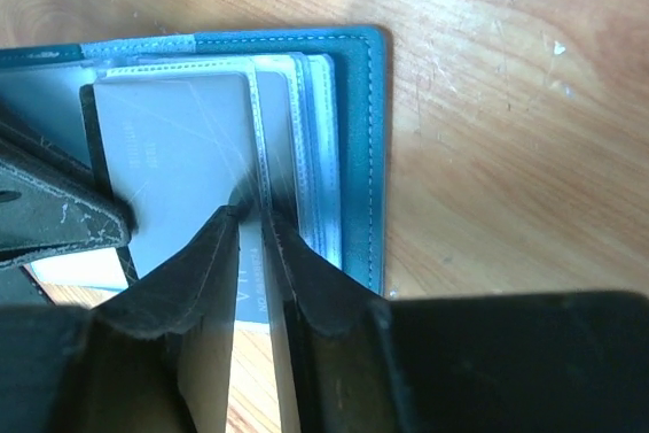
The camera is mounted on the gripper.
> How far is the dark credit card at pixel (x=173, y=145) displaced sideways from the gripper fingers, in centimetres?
About 2 centimetres to the left, I think.
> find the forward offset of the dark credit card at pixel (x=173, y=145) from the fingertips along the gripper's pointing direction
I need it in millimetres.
Around 17 millimetres to go.
